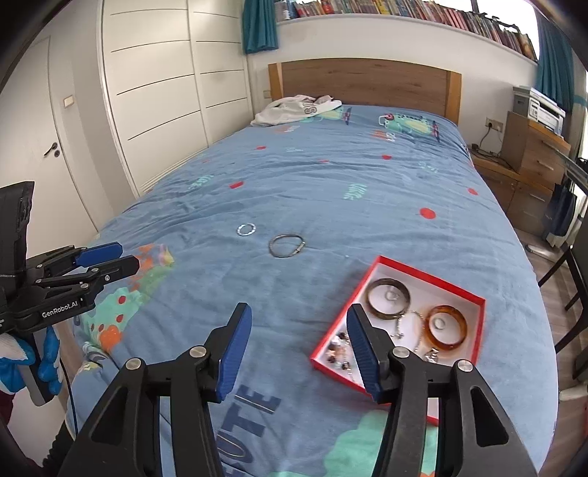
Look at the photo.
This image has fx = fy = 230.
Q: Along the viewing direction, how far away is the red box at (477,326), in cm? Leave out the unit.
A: 23.5
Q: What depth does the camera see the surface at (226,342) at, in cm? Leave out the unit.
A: 8.3
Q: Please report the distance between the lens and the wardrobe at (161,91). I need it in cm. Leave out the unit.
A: 102.7
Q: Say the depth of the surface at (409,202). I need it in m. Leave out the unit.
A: 0.538
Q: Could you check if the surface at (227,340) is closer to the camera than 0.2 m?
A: Yes.
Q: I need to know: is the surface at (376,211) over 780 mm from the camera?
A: No.
